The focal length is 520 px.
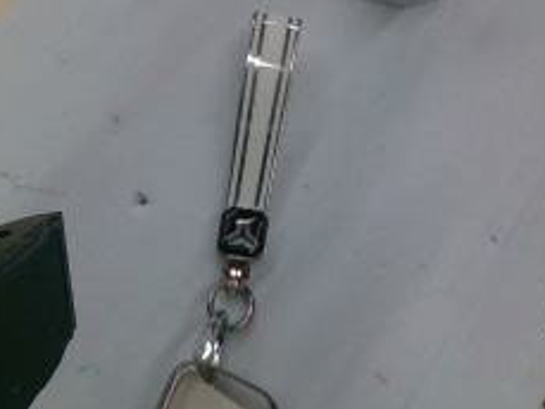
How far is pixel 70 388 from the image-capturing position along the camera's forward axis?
165 mm

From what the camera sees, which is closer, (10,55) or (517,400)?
(517,400)

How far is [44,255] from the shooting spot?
0.274 ft

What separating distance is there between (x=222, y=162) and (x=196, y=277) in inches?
1.68

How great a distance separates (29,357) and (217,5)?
6.52 inches

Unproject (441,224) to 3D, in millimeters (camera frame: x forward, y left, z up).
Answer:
(189, -61, -7)

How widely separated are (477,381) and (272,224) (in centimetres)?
8.8

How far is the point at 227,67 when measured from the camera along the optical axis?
0.654ft

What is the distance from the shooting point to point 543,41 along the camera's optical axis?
0.21 metres

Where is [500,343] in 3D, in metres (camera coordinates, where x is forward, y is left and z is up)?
(0.179, -0.079, -0.048)

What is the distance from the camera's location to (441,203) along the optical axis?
19.1 cm

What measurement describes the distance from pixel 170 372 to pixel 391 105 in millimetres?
126

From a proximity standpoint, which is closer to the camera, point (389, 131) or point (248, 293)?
point (248, 293)

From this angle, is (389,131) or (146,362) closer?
(146,362)

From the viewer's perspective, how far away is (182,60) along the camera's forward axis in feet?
0.65

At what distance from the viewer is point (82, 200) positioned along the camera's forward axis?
18.2 centimetres

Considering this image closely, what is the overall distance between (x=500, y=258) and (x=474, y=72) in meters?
0.07

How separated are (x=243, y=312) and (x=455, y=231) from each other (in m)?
0.08

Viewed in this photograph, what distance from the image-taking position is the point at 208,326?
17.2 centimetres

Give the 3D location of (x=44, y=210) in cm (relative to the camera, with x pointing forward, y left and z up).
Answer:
(18.0, 8.1, -0.2)

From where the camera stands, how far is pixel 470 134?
19.9 centimetres
